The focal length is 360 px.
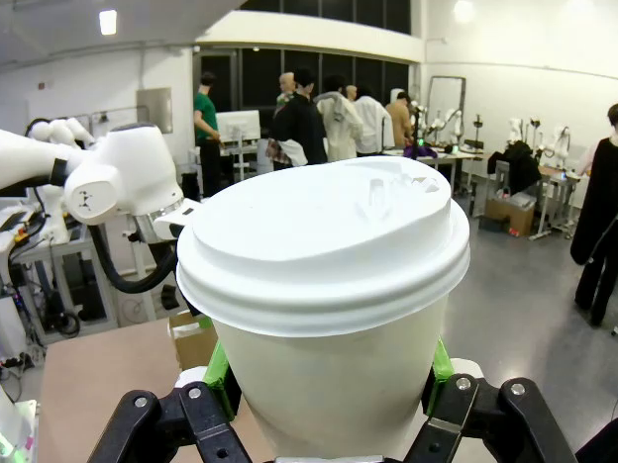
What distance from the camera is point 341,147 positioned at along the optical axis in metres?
3.379

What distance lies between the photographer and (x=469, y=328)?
2340 millimetres

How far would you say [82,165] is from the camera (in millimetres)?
438

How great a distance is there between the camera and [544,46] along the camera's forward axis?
13.593ft

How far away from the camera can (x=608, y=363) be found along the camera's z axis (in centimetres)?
173.5

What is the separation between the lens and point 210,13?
3849 millimetres

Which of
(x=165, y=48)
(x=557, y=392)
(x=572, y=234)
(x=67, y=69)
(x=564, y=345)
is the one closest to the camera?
(x=557, y=392)

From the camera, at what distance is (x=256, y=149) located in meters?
5.283

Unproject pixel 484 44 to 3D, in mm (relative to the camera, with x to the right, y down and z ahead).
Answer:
(3115, -3362, 5251)

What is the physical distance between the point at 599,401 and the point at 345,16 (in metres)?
7.589

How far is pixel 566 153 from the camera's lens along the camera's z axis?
3.833 m

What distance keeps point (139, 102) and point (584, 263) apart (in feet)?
21.566

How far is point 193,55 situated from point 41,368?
570.3 cm

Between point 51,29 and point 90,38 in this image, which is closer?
point 51,29

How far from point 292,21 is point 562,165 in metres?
5.384

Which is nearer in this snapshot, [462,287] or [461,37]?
[462,287]

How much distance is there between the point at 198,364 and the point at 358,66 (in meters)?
7.936

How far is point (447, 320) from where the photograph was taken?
2.454 metres

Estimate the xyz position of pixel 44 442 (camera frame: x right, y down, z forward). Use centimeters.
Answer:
(-54.2, 42.6, 49.1)

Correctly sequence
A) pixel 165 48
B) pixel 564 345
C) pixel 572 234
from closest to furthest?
1. pixel 564 345
2. pixel 572 234
3. pixel 165 48

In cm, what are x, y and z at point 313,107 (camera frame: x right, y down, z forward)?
(3.9, -109.3, 303.4)

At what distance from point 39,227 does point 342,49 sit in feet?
22.136
